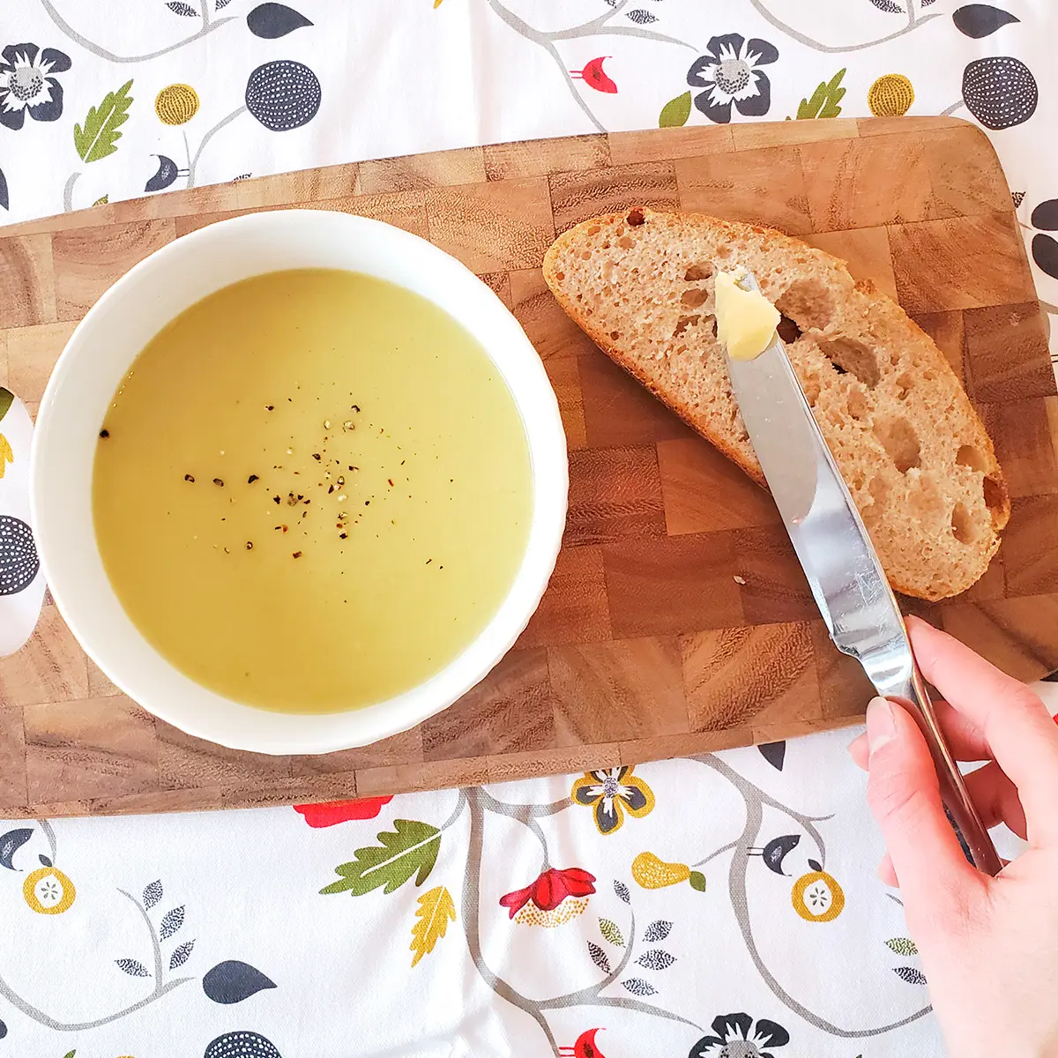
Longest visible extent of the slice of bread near column 832, row 363?
15.9 centimeters.
Before I do anything, I need to know how wide the pat of butter near column 742, row 317 is.
1.8 centimeters.
Looking at the slice of bread near column 832, row 363, how wide is it?
6.7 centimeters.
Set the gripper width for the white ceramic bowl near column 115, row 358: how wide is it?
15.0 centimeters.
How far does the pat of butter near column 742, row 317 extend at its longest?
2.7 centimeters.
What's the actual width across the butter knife near column 841, row 561?
2.1 centimeters.
How much distance separates the camera from the white ceramic bowl near column 115, row 358?
42.5 centimeters.
